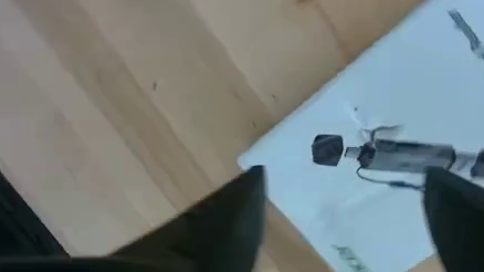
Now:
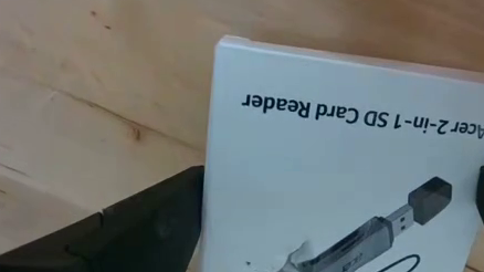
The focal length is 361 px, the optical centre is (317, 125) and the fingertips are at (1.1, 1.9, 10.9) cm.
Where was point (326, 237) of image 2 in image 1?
[414, 133]
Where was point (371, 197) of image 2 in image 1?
[462, 133]
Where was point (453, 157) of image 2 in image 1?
out of view
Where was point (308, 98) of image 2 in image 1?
[483, 40]
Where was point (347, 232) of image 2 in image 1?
[428, 141]
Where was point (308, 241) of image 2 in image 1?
[401, 127]
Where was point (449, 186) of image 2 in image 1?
out of view
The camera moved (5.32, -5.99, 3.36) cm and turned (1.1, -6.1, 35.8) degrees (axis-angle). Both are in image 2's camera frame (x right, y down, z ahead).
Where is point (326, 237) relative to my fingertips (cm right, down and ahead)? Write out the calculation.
In image 1: (414, 133)
Lens distortion: small
With the camera's turn undone = (414, 133) rotated by (-1.1, 6.1, -35.8) degrees = (442, 68)
Parallax in y = 68 − 237 = -169 px
Pixels from centre = 68 − 125 = -57 px
Depth = (focal length × move down − pixels from centre × move ahead) ÷ parallax = (361 × (-5.99) − (-57) × 3.36) ÷ (-169) = (-2162.39 − (-191.52)) ÷ (-169) = -1970.87 ÷ (-169) = 11.7 cm
Right of the camera = (x − centre x) × depth ÷ focal length = (326 − 317) × 11.7 ÷ 361 = 0.3 cm
Down from the camera = (y − centre y) × depth ÷ focal length = (237 − 125) × 11.7 ÷ 361 = 3.6 cm
Offset = (right, down, depth) − fingertips = (0.3, 3.6, 11.7) − (1.1, 1.9, 10.9) = (-0.8, 1.7, 0.8) cm
Would closing now pinch that exact spot? no
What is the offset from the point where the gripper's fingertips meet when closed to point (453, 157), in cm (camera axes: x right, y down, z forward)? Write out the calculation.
In image 1: out of view, so can't triangulate
Depth ≈ 10.5 cm
Right of the camera = (x − centre x) × depth ÷ focal length = (453 − 317) × 10.5 ÷ 361 = 4.0 cm
Down from the camera = (y − centre y) × depth ÷ focal length = (157 − 125) × 10.5 ÷ 361 = 0.9 cm
Offset = (right, down, depth) − fingertips = (4.0, 0.9, 10.5) − (1.1, 1.9, 10.9) = (2.9, -1.0, -0.4) cm
Would closing now pinch that exact spot? maybe
